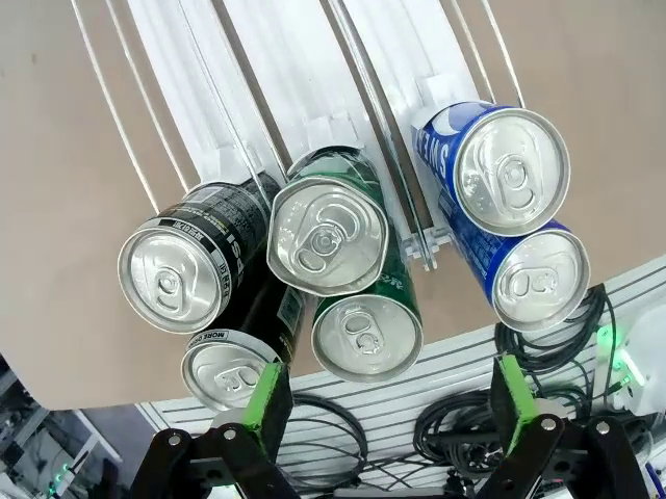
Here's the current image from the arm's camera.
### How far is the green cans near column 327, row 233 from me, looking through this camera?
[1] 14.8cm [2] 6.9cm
1

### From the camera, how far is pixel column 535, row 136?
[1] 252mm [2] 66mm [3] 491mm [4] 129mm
4

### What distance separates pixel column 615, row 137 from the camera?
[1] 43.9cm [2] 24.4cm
2

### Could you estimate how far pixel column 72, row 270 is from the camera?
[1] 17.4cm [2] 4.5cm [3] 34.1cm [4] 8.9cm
3

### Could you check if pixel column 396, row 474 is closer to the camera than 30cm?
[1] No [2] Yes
1

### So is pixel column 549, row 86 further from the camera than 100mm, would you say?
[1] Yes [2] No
1

